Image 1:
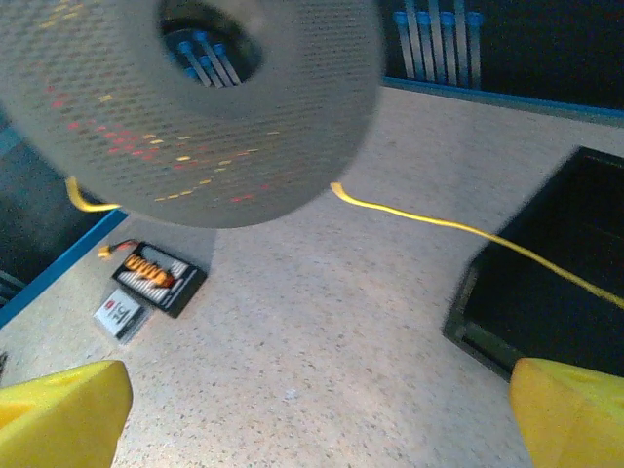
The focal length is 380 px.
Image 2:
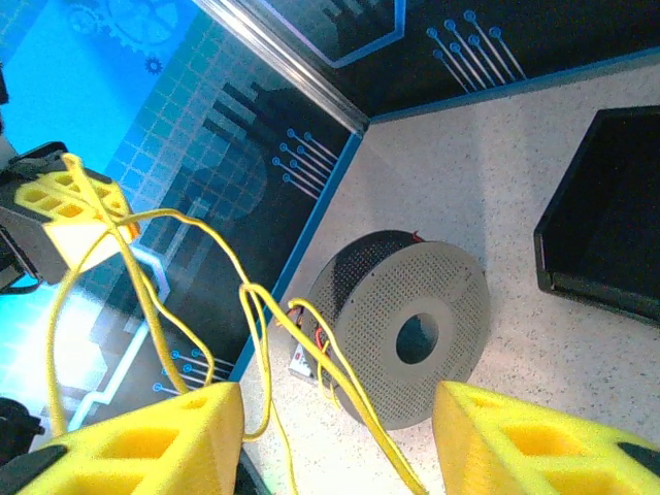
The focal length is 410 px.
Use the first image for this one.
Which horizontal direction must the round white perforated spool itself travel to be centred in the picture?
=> right
